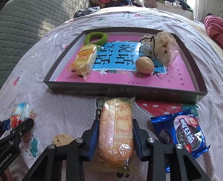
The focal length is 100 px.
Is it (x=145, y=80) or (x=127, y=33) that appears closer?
(x=145, y=80)

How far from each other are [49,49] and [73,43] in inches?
6.57

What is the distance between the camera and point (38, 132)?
124 millimetres

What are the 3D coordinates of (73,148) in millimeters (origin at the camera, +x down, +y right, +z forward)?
(43, -30, 60)

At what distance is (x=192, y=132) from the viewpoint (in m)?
0.077

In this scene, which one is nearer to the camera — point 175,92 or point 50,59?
point 175,92

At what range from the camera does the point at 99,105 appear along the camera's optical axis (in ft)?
0.490

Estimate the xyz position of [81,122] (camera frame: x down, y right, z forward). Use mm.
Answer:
(48, -46, 133)

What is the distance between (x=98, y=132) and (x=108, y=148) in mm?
20

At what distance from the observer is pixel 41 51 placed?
324 mm

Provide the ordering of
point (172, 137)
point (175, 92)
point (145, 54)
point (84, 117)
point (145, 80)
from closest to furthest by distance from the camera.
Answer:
1. point (172, 137)
2. point (175, 92)
3. point (84, 117)
4. point (145, 80)
5. point (145, 54)

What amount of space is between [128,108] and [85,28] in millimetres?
410

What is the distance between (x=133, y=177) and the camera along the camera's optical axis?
0.245ft

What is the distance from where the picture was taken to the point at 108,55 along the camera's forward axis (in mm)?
213

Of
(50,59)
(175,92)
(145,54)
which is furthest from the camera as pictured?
(50,59)

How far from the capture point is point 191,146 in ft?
0.218

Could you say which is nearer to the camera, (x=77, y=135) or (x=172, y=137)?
(x=172, y=137)

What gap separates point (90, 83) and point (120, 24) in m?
0.338

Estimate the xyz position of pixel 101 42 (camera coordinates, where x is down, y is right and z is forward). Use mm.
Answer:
(-127, -26, 235)

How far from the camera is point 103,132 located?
3.58 inches

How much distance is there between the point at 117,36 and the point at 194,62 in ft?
0.748

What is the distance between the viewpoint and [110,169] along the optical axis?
2.84 inches

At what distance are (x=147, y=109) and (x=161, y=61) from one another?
0.107m
